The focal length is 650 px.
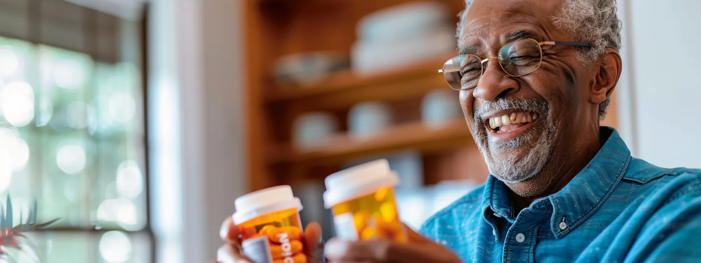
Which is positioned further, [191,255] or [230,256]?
[191,255]

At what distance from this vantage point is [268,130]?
283 centimetres

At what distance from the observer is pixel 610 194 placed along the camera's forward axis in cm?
97

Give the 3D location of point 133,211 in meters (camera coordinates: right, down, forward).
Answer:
(-0.81, 0.30, 2.41)

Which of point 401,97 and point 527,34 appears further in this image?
point 401,97

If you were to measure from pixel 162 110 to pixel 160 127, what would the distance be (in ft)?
0.23

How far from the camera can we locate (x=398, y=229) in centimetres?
74

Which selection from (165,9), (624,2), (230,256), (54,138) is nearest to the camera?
(230,256)

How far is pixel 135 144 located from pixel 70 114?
295mm

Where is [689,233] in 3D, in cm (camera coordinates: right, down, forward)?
(42, 13, 80)

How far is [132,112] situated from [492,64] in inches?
69.0

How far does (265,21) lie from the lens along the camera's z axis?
2.86m

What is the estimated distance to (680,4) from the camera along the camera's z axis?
1223 millimetres

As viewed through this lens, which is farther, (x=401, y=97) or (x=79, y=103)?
(x=401, y=97)

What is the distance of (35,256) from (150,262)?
592 mm

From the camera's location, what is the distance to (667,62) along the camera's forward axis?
1.26 meters

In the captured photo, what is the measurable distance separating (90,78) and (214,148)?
0.54 meters

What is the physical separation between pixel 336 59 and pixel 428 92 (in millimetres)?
406

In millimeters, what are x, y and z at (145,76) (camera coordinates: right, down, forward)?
(-804, -216, 2533)

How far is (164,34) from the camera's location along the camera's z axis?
8.32 ft

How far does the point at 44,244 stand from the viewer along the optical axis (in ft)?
6.74

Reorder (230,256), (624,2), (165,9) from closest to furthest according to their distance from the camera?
1. (230,256)
2. (624,2)
3. (165,9)

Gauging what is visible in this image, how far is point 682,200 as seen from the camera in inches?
33.5
